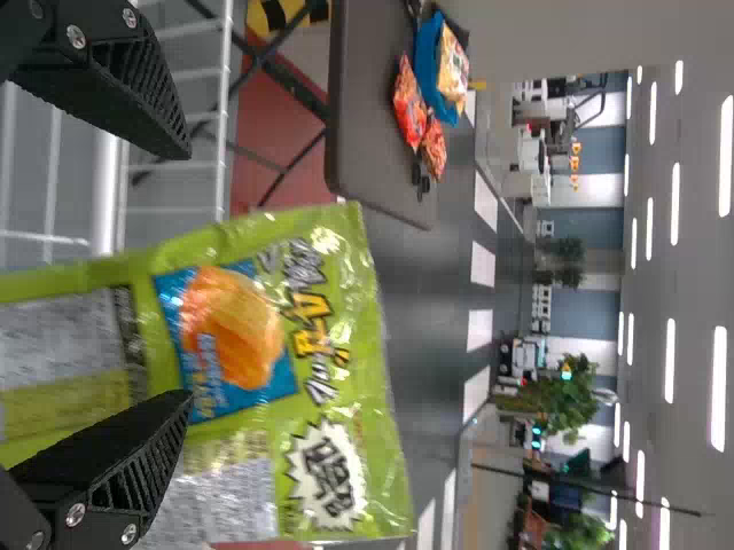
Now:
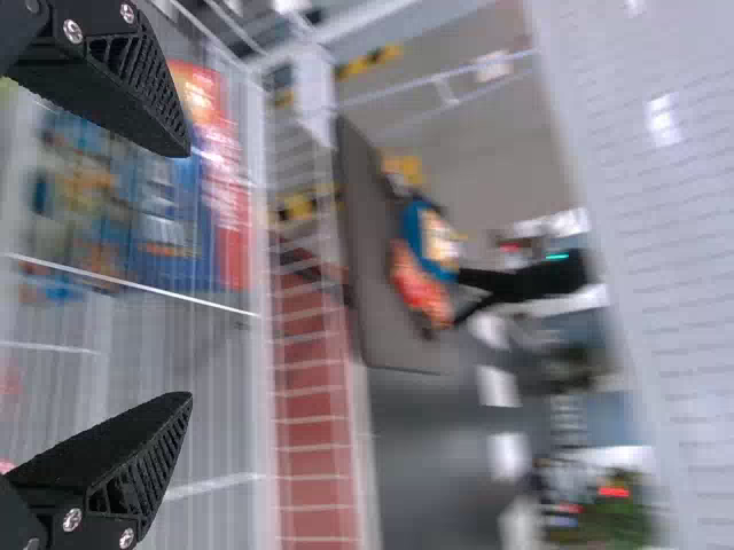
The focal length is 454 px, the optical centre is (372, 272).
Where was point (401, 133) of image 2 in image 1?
out of view
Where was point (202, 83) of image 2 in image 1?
out of view
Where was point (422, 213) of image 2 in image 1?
[443, 30]
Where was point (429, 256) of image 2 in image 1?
[441, 86]
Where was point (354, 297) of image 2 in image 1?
[338, 108]
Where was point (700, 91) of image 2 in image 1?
out of view
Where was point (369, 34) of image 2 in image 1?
out of view
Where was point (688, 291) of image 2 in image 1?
out of view
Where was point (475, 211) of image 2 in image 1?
[505, 52]
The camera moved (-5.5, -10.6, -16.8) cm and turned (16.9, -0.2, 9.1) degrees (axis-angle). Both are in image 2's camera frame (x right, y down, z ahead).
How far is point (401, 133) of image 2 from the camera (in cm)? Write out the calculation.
Same point in image 1: out of view, so can't triangulate
Depth by eye: about 180.9 cm
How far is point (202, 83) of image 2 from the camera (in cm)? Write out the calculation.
Same point in image 1: out of view, so can't triangulate
Depth by eye: about 52.6 cm
